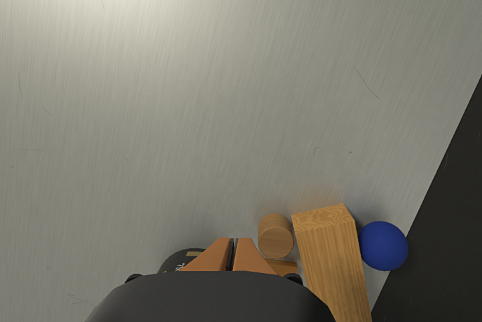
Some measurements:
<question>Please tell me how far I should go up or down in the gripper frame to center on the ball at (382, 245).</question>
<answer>61 millimetres down</answer>
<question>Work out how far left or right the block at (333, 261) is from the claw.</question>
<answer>68 millimetres to the right</answer>
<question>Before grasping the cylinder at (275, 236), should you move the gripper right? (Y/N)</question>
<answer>Y</answer>
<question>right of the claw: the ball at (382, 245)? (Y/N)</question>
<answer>Y</answer>
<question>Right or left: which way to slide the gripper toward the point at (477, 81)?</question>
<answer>right</answer>
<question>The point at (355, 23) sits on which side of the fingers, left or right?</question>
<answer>right</answer>
